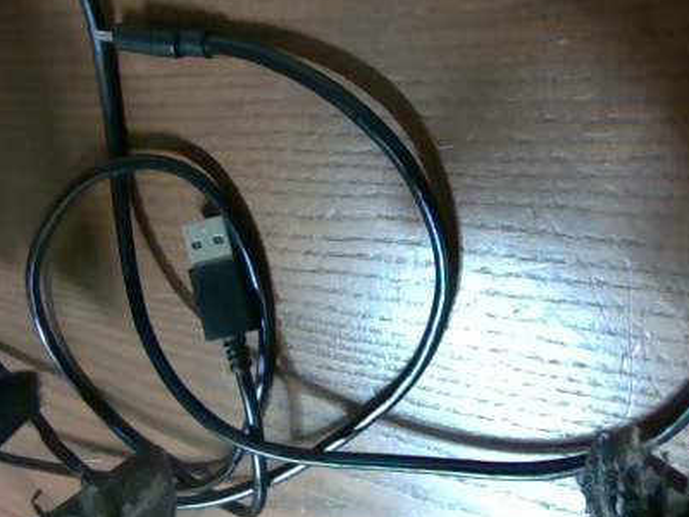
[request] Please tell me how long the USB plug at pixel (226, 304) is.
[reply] 3.4 centimeters
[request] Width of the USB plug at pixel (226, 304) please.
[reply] 1.5 centimeters
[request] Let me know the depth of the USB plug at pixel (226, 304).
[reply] 15.8 centimeters
